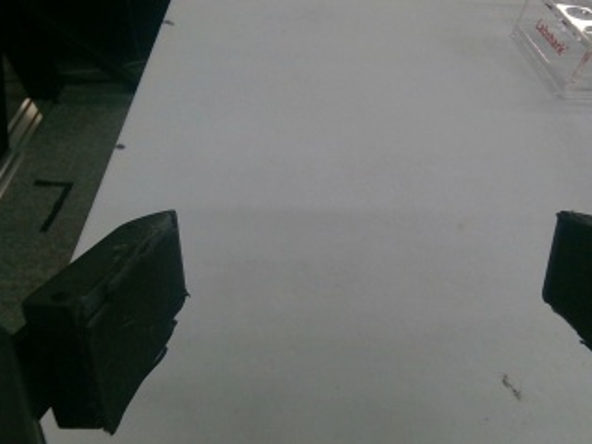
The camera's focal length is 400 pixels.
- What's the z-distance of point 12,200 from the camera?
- That's 103.8 cm.
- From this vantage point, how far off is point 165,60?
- Close to 24.3 cm.
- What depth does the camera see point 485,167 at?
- Close to 19.3 cm.
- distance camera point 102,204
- It's 17.1 cm away.
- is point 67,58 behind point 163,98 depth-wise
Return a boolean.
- True
